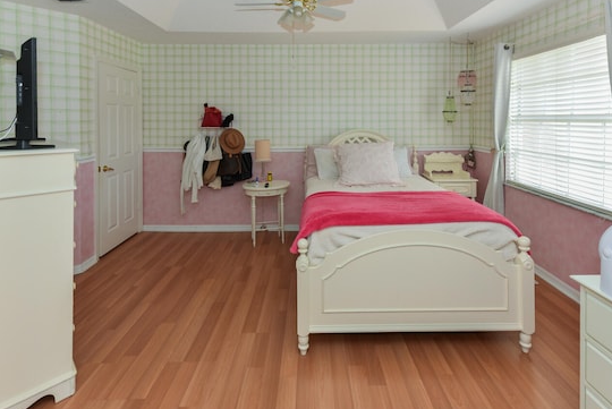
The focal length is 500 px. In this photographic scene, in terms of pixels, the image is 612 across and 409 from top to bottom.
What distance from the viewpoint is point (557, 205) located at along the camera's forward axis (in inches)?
165

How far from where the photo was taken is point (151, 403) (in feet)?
8.06

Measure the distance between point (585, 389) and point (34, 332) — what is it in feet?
7.93

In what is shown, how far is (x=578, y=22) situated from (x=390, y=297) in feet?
8.70

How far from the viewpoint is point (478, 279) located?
2.97 m

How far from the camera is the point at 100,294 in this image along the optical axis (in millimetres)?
4145

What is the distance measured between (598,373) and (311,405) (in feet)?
4.15

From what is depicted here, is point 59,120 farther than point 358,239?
Yes

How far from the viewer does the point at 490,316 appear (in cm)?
299

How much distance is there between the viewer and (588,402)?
1985 mm

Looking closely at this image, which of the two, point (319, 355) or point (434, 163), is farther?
point (434, 163)

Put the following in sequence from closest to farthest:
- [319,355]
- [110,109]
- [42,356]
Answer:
1. [42,356]
2. [319,355]
3. [110,109]

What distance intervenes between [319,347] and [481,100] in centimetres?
410

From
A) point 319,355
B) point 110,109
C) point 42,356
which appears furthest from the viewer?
point 110,109

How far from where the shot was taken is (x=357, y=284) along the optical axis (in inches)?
118

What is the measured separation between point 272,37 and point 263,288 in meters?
3.09

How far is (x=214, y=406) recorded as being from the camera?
243 centimetres

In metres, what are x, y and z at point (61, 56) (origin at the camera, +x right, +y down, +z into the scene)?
(-2.18, -1.33, 4.61)

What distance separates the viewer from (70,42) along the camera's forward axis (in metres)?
4.66

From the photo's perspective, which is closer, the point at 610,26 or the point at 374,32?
the point at 610,26

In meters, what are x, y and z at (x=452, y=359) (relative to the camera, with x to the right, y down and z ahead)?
(0.85, 0.90, 2.88)

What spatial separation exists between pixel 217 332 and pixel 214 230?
10.7ft

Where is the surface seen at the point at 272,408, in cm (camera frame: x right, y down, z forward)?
(-16, 98, 240)
